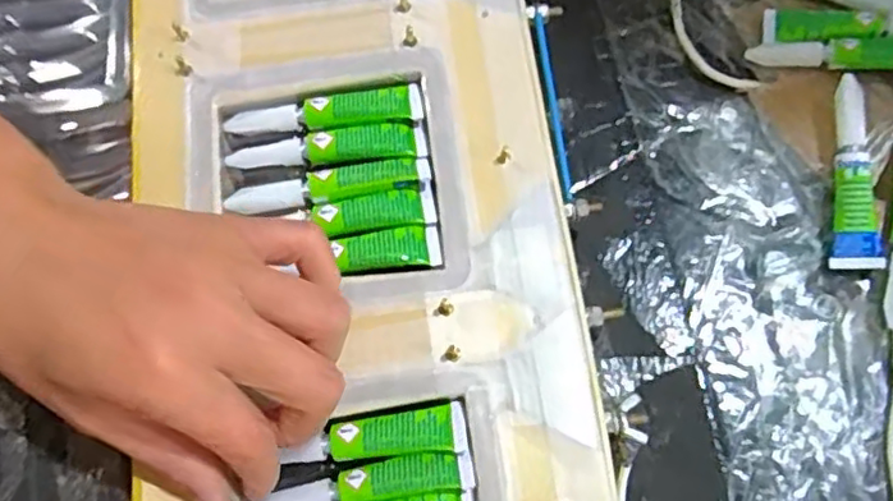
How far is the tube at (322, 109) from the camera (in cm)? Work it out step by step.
Endpoints: (222, 122), (421, 102)
True span: about 8.4 cm
Span in the image = sqrt((421 - 222)^2 + (122 - 102)^2) = 200 px
Focal length: about 760 px
Distance = focal length * true span / span in the image = 760 * 8.4 / 200 = 31.9 cm
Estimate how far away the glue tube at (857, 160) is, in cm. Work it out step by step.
Endpoints: (853, 74), (853, 270)
True span: about 8.3 cm
Span in the image = 270 - 74 = 196 px
Distance = focal length * true span / span in the image = 760 * 8.3 / 196 = 32.2 cm
